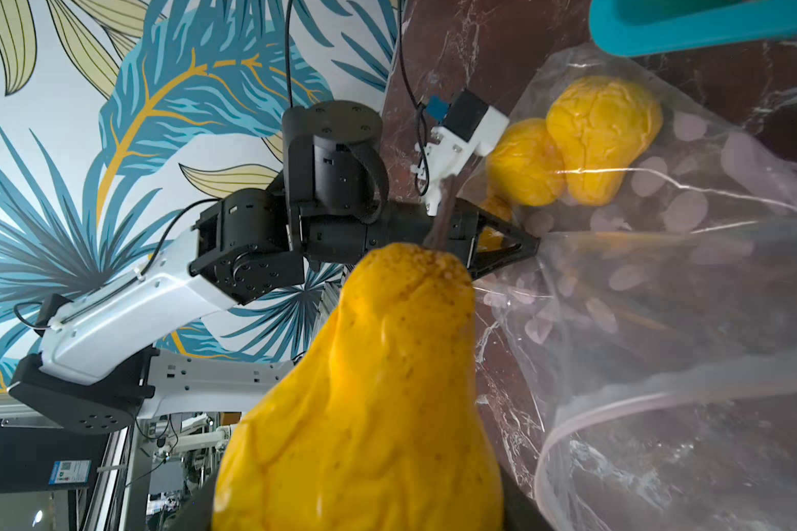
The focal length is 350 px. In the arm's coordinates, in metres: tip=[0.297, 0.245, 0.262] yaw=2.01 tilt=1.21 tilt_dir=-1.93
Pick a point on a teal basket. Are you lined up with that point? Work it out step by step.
Teal basket: at (657, 10)
Spot straight below the gripper: (725, 420)
Error right in the picture ~ 0.041 m, after correcting for the viewing angle (in raw pixels, the point is left of the landing spot)
Error up in the picture ~ 0.204 m
Picture right, in the arm's axes = (cos(yaw), sin(yaw)) = (cos(2.01), sin(2.01)) = (-0.425, 0.905)
Picture up, in the arm's axes = (-sin(yaw), cos(yaw)) = (-0.905, -0.425)
Move = error right * picture right + error up * picture up = 0.041 * (-0.425, 0.905) + 0.204 * (-0.905, -0.425) = (-0.202, -0.050) m
Goal = tip + move = (0.297, 0.245) + (-0.202, -0.050) = (0.095, 0.195) m
Distance to move = sqrt((-0.202)**2 + (-0.050)**2) = 0.208 m
Lined up (within 0.02 m)? 0.208 >= 0.02, so no
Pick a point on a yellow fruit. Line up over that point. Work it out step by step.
Yellow fruit: at (605, 115)
Spot straight below the gripper: (725, 420)
Error right in the picture ~ -0.007 m
Error up in the picture ~ 0.189 m
Picture right, in the arm's axes = (cos(yaw), sin(yaw)) = (cos(2.01), sin(2.01)) = (-0.425, 0.905)
Picture up, in the arm's axes = (-sin(yaw), cos(yaw)) = (-0.905, -0.425)
Move = error right * picture right + error up * picture up = -0.007 * (-0.425, 0.905) + 0.189 * (-0.905, -0.425) = (-0.168, -0.087) m
Goal = tip + move = (0.297, 0.245) + (-0.168, -0.087) = (0.129, 0.158) m
Distance to move = sqrt((-0.168)**2 + (-0.087)**2) = 0.189 m
Already lined up (within 0.02 m)? 0.189 >= 0.02, so no
